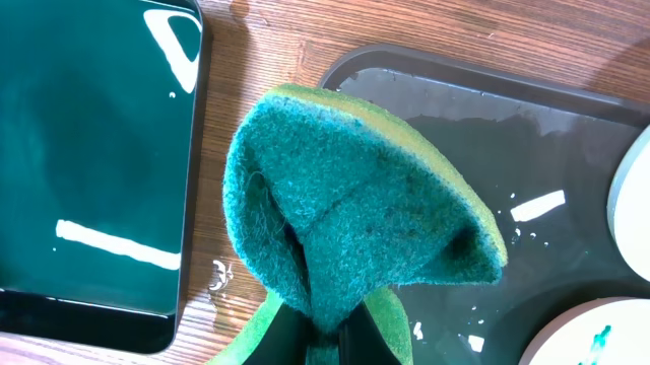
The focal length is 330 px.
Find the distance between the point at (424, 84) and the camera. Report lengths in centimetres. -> around 24.2 centimetres
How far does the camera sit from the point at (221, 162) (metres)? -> around 0.260 metres
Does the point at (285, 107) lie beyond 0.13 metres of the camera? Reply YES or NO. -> NO
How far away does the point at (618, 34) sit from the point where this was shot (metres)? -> around 0.235 metres
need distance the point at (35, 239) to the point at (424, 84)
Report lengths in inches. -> around 13.4 inches
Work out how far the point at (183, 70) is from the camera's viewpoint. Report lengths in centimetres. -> around 23.9 centimetres
